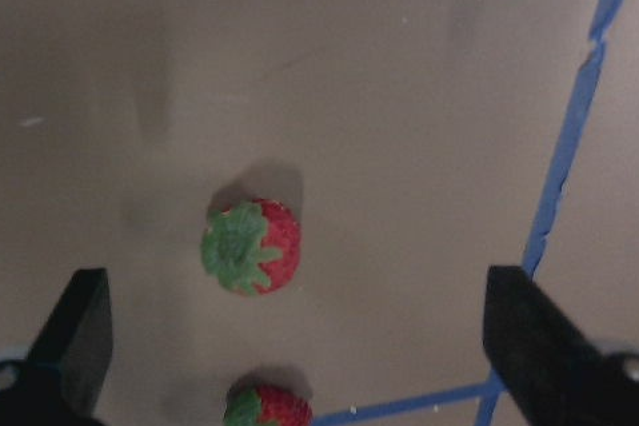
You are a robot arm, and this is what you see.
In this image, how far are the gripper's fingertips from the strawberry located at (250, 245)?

2.8 centimeters.

